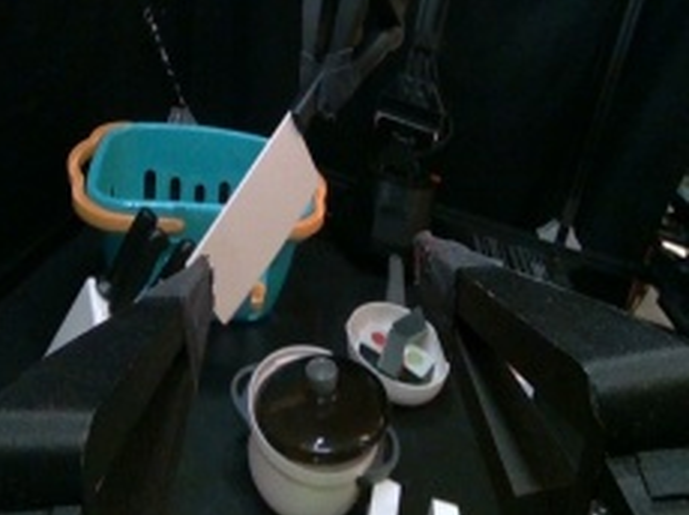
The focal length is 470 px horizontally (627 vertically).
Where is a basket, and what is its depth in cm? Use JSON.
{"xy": [184, 175], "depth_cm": 52.9}
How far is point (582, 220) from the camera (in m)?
0.68
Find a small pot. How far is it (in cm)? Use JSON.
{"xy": [319, 432], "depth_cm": 31.7}
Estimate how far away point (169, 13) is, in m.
0.71
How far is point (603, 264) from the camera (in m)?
0.66
